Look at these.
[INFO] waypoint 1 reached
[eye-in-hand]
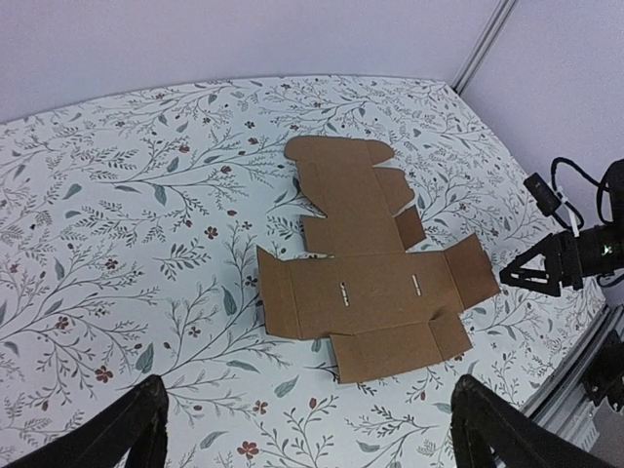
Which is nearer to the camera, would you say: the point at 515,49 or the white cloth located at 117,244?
the white cloth located at 117,244
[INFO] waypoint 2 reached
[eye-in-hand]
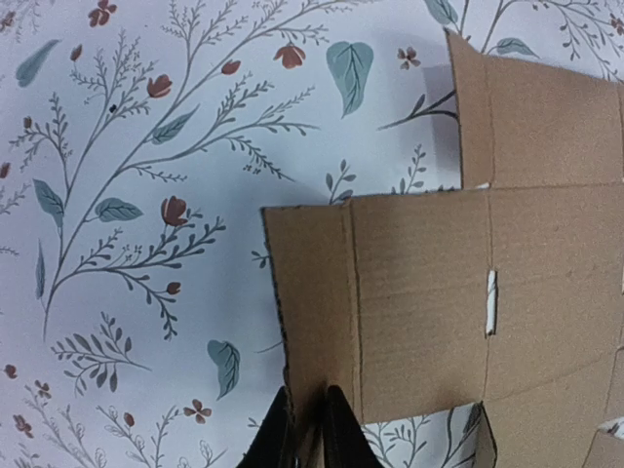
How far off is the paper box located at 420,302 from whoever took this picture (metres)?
~0.127 meters
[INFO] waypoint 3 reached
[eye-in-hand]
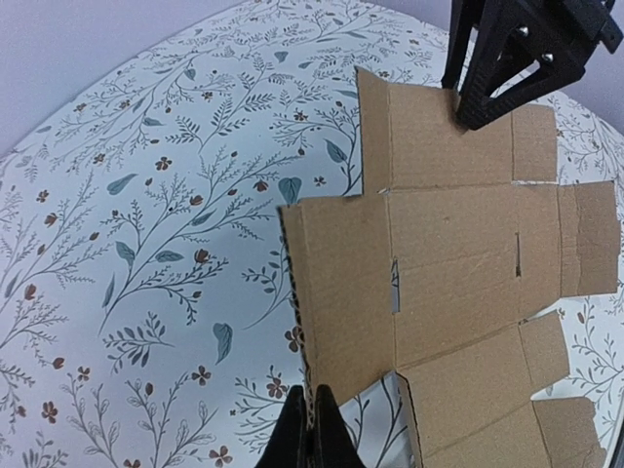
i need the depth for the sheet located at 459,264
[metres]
~0.174 meters
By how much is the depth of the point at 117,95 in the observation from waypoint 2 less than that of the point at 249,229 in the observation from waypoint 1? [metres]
0.289 meters
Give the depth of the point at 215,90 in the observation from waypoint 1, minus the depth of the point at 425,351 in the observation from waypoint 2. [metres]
0.418 meters
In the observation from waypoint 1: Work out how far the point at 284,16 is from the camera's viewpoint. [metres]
~0.511 meters
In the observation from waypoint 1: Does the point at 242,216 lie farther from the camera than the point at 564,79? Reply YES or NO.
NO
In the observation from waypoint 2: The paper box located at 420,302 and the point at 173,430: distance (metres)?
~0.126 meters
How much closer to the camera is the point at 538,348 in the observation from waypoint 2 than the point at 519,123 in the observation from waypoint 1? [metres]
0.582 meters
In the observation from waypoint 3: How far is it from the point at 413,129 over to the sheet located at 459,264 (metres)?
~0.079 meters
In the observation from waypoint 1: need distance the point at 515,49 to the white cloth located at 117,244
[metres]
~0.946 meters
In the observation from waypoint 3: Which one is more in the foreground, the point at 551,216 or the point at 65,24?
the point at 551,216
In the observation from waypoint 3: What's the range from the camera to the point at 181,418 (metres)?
~0.178 meters
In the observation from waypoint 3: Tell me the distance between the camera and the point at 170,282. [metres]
~0.227 meters
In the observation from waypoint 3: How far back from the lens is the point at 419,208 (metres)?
~0.166 meters
